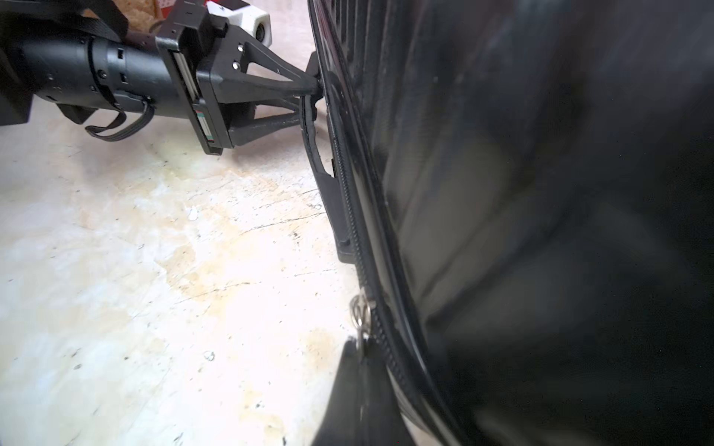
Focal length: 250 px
### Taking depth into account, what's the distance between the point at (115, 231) and the point at (213, 271)?
(A) 10.5 centimeters (B) 16.0 centimeters
(A) 10.5 centimeters

### the depth at the point at (213, 271)?
(A) 55.6 centimeters (B) 21.7 centimeters (C) 34.8 centimeters (D) 13.6 centimeters
(B) 21.7 centimeters

### What distance is the point at (209, 137) from the camera at?
(A) 13.1 centimeters (B) 22.6 centimeters (C) 7.5 centimeters
(B) 22.6 centimeters

